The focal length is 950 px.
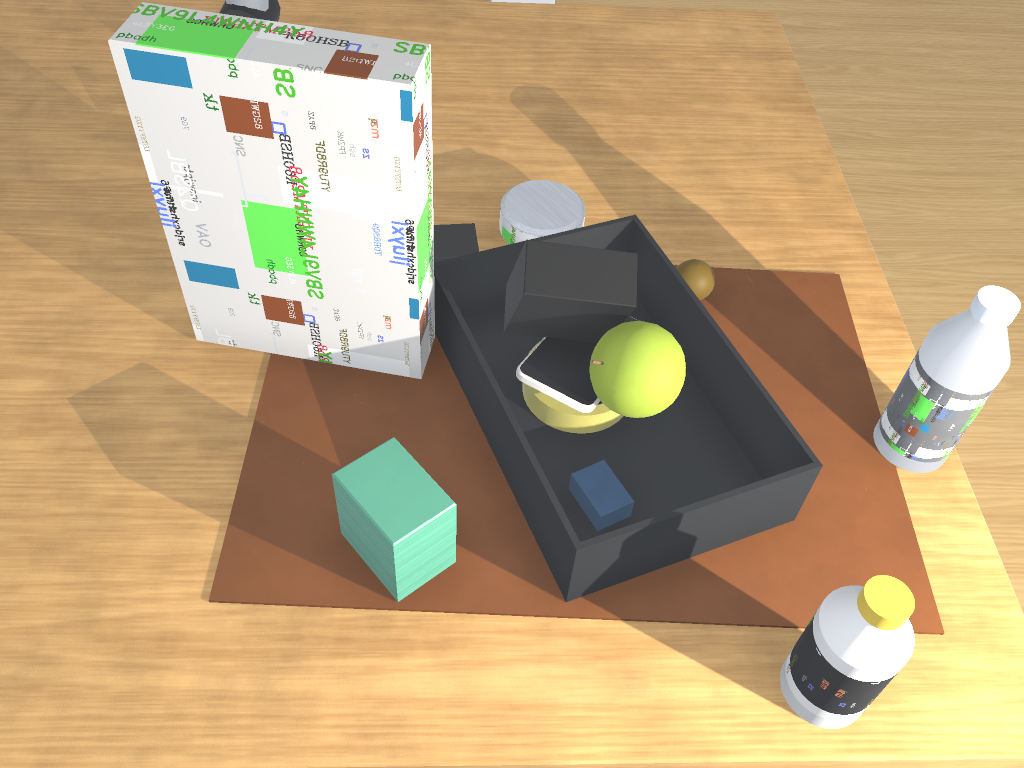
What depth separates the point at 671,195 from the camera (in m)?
1.01

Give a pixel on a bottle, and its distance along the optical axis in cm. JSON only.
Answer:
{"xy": [948, 383], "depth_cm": 70.9}

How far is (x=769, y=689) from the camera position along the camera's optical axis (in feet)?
2.17

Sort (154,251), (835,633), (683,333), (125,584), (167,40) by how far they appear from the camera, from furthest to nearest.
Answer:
1. (154,251)
2. (683,333)
3. (125,584)
4. (167,40)
5. (835,633)

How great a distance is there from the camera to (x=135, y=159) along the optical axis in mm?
1006

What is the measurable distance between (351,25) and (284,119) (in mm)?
627

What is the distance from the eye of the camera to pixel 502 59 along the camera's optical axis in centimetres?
117.0

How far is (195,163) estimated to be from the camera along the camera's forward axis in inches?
27.00

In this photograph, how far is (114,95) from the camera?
1.08 meters

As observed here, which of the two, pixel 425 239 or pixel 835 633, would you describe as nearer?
pixel 835 633

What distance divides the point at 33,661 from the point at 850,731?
22.08 inches

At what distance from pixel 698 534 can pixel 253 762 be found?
344 millimetres

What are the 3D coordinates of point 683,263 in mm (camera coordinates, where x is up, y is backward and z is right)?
(113, -888, 161)

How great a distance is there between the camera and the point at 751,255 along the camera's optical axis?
95.7cm

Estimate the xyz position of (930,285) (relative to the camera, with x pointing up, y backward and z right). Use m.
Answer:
(0.198, -1.900, 0.841)

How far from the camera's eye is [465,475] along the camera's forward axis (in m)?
0.76

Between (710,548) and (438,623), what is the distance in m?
0.21

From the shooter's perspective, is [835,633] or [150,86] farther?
[150,86]
